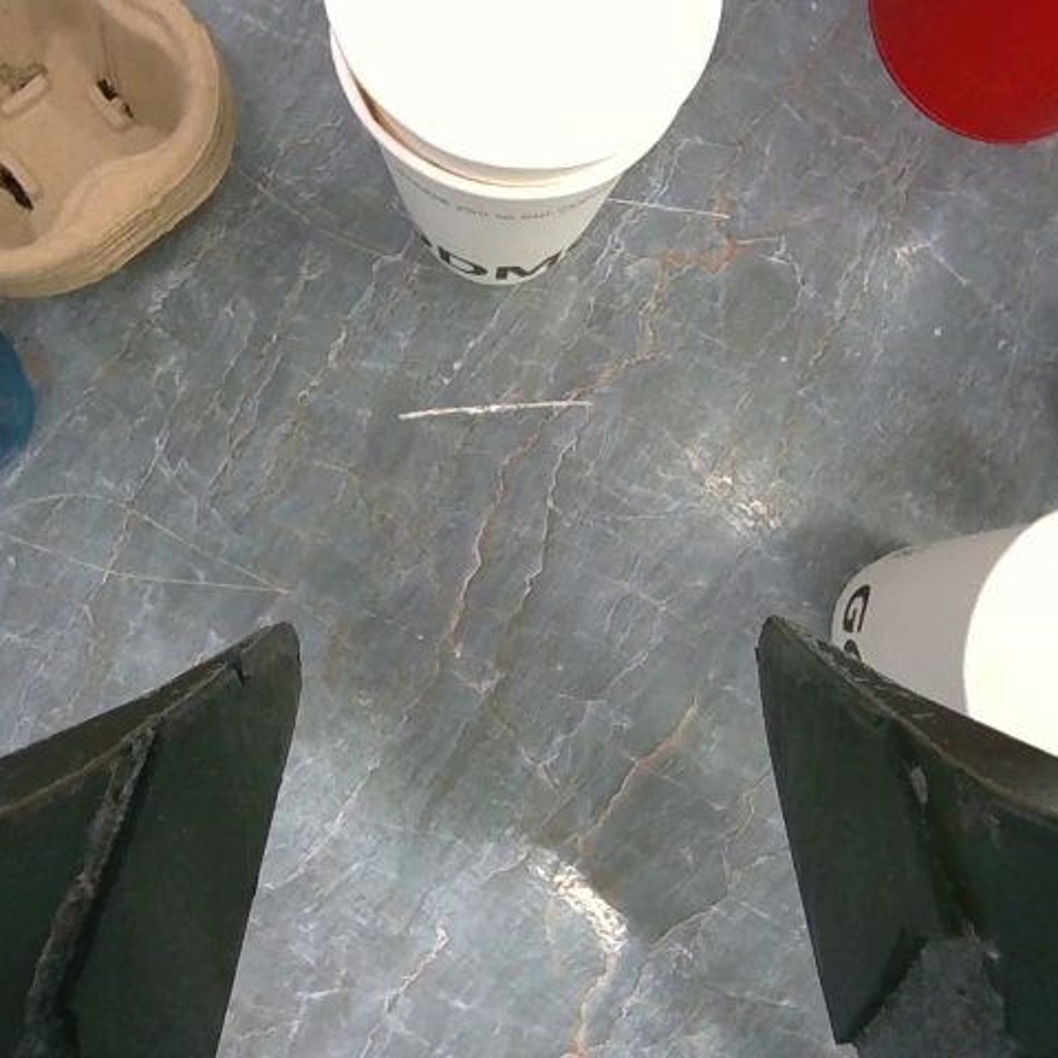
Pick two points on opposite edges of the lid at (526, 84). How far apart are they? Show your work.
Real span ≈ 7.3 cm
Edge pixels: (362, 84), (693, 84)
Apparent span = 693 − 362 = 331 px
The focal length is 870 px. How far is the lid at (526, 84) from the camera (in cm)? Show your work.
Depth = focal length × real span ÷ apparent span = 870 × 7.3 ÷ 331 = 19.2 cm
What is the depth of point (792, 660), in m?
0.130
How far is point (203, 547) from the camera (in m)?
0.305
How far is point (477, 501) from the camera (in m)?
0.314
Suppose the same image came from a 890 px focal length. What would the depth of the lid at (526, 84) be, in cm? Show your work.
Depth = focal length × real span ÷ apparent span = 890 × 7.3 ÷ 331 = 19.6 cm
